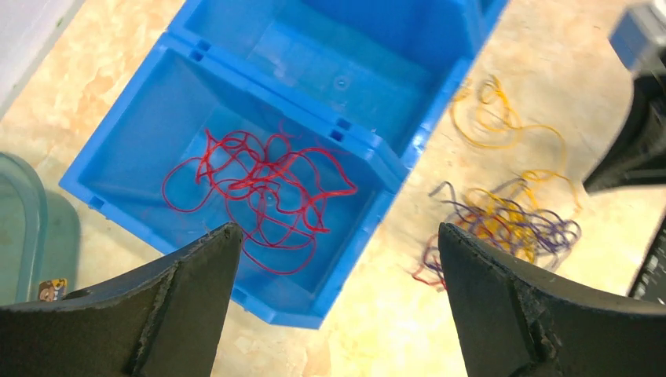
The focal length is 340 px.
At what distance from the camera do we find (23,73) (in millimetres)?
406

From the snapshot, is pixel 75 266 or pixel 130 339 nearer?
pixel 130 339

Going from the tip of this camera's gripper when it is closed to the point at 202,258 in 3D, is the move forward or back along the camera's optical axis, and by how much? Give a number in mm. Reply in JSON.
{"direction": "back", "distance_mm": 41}

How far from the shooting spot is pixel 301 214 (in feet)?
1.196

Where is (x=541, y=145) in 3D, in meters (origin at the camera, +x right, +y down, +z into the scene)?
(0.222, -0.047, 0.369)

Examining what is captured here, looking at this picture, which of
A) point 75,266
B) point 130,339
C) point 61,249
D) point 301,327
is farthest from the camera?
point 75,266

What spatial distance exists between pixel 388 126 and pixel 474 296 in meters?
0.287

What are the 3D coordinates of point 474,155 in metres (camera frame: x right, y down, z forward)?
(0.149, -0.037, 0.370)

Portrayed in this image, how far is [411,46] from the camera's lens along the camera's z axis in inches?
14.21

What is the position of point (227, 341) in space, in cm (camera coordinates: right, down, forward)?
(-11.6, 16.0, 35.2)

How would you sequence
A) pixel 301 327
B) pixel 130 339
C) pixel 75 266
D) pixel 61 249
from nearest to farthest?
1. pixel 130 339
2. pixel 301 327
3. pixel 61 249
4. pixel 75 266

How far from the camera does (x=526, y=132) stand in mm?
371

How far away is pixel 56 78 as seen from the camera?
1.318 feet

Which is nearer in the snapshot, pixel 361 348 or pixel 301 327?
pixel 301 327

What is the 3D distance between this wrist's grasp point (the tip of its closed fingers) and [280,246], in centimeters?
22.1

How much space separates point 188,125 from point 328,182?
0.159 metres

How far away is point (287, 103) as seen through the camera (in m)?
0.268

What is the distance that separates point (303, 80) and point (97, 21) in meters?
0.269

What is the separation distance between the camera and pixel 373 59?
387 mm

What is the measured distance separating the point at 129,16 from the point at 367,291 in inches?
16.97

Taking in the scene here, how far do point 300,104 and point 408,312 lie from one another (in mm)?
235

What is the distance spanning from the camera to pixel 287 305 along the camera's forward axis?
270mm

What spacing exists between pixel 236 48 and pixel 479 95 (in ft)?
0.892

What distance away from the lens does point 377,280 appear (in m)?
0.356

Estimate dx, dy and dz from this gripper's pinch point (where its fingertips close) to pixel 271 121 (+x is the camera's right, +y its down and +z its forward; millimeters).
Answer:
(-64, -83, 175)

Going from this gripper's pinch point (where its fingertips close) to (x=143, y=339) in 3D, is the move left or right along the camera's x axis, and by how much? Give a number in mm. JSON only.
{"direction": "left", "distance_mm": 44}

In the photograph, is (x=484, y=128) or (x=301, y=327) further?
(x=484, y=128)
